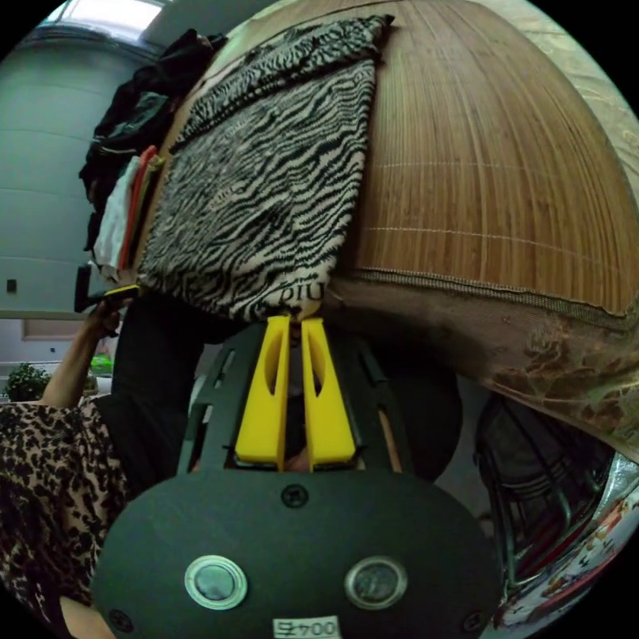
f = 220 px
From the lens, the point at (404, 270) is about 16.3 centimeters away.
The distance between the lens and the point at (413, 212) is 16.0 centimeters.
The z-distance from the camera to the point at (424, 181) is 15.4 centimeters.
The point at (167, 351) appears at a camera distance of 44.9 centimeters.
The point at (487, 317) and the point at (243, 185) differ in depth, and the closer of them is the point at (487, 317).
